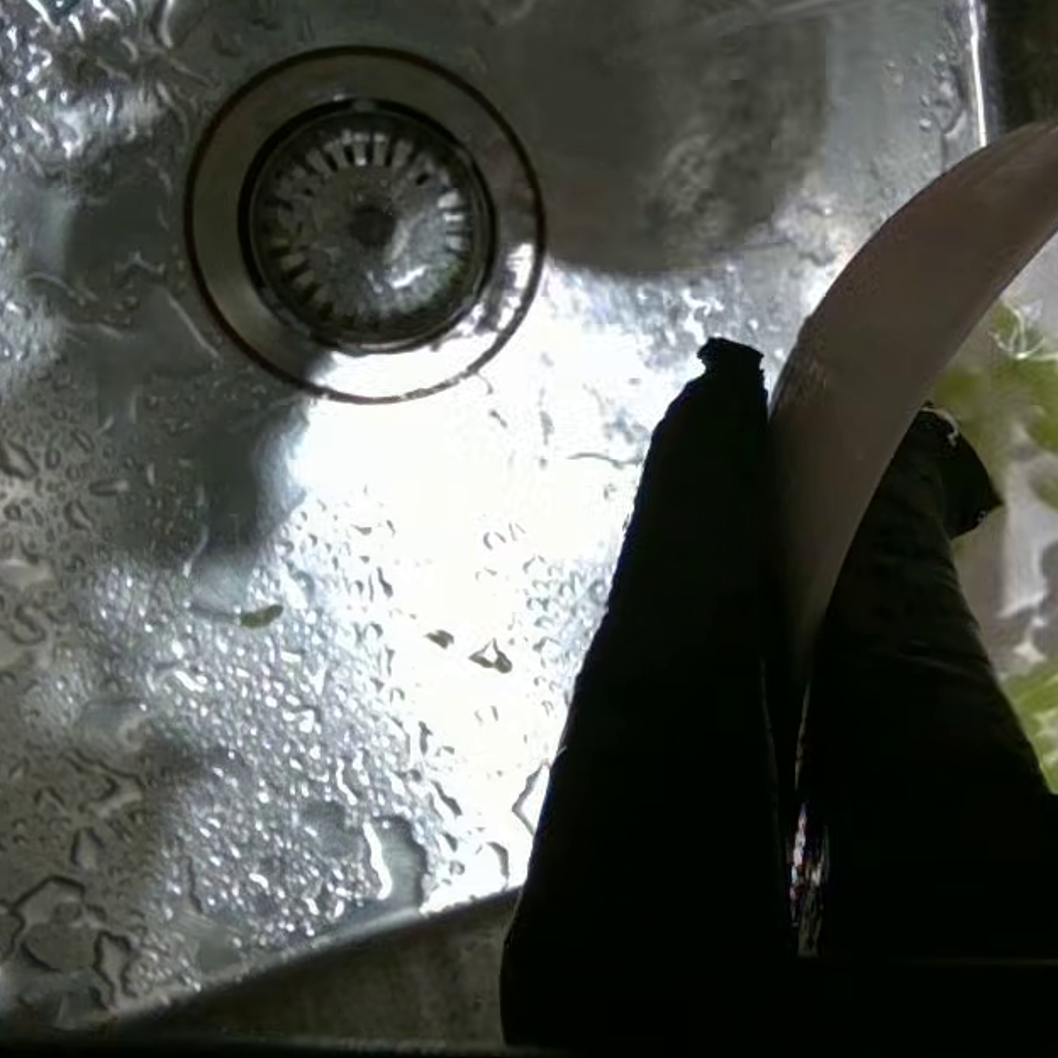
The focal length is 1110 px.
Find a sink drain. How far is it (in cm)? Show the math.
Location: (365, 224)
Opposite edges: (363, 50), (363, 400)
Size in pixels = 400 - 50 = 350 px
Real size ≈ 11.4 cm
Depth = focal length × real size / size in pixels = 1110 × 11.4 / 350 = 36.2 cm
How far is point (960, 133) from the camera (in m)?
0.40
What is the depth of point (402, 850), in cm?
43.6
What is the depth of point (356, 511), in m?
0.40
